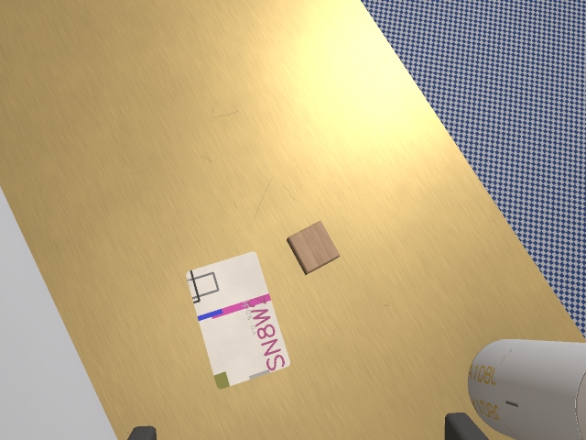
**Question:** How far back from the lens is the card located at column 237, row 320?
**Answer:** The scene depth at the card located at column 237, row 320 is 33.6 centimetres.

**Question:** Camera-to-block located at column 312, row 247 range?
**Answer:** The block located at column 312, row 247 appears at a camera distance of 33.9 centimetres.

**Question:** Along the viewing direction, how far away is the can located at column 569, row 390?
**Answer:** Relative to the camera, the can located at column 569, row 390 sits at a depth of 23.6 centimetres.

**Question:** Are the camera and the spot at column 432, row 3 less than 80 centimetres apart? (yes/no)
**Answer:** no

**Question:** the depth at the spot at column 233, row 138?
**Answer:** The spot at column 233, row 138 is at a depth of 36.7 centimetres.

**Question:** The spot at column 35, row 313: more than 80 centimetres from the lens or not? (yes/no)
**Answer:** no

